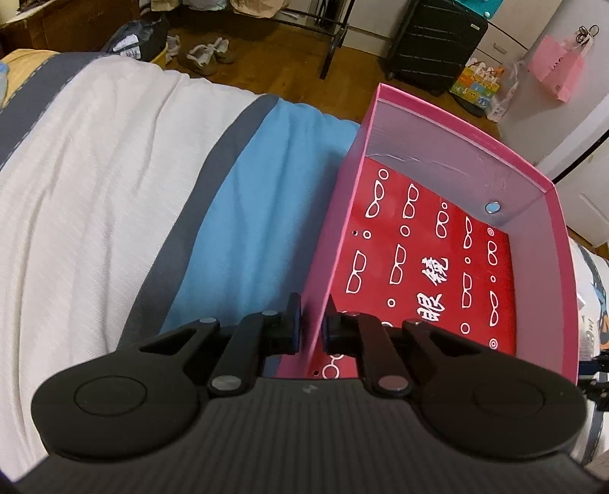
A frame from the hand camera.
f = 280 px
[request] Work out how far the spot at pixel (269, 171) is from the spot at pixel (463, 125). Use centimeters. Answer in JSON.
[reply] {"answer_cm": 18}
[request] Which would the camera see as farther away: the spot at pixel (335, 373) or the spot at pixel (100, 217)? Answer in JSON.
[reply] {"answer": "spot at pixel (100, 217)"}
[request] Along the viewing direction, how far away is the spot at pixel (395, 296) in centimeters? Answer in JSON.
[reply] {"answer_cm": 20}
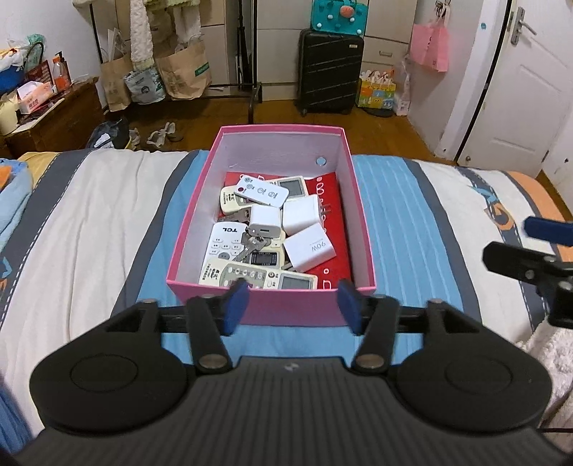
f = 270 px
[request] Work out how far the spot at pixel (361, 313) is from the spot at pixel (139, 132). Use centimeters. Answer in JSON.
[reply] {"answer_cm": 166}
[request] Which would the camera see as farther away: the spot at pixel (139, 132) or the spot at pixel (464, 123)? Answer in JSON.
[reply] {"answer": "spot at pixel (139, 132)"}
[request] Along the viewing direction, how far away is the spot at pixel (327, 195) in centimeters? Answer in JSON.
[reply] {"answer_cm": 42}
